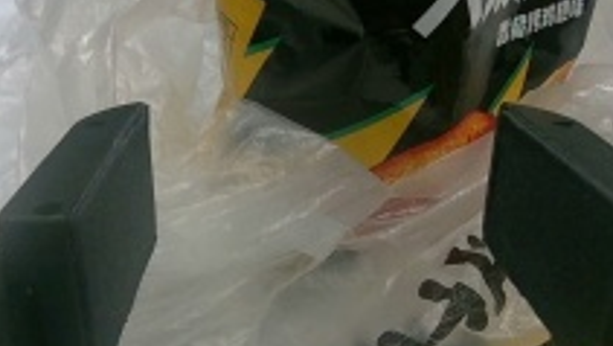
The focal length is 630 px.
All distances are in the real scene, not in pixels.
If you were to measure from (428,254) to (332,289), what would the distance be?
0.027 m

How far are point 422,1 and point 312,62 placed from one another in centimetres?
3.0

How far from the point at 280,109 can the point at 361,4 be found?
3.7cm

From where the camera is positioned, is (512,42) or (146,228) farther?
(512,42)

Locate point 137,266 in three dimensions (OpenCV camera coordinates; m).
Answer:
(-0.026, 0.014, 0.096)

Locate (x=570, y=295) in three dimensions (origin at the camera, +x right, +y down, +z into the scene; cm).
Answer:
(3.6, 1.7, 8.7)

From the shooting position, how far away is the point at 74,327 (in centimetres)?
7.5

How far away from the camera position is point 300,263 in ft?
0.508

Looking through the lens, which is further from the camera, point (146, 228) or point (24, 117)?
point (24, 117)

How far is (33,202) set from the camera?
75 mm

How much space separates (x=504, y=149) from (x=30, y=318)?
7.4 centimetres

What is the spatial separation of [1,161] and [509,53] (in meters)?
0.159

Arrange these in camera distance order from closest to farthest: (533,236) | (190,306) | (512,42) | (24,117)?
(533,236) < (190,306) < (512,42) < (24,117)

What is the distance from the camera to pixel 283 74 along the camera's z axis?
160 mm

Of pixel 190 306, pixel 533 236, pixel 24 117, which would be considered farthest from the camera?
pixel 24 117

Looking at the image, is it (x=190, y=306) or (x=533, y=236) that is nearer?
(x=533, y=236)

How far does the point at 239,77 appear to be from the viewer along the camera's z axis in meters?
0.169

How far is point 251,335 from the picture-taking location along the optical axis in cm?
14.9

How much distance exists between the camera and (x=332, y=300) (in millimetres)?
155

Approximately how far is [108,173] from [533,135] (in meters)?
0.062

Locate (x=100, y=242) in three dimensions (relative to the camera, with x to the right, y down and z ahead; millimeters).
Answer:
(-26, 9, 79)

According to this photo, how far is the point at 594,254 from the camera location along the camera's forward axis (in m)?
0.082

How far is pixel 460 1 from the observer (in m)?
0.145
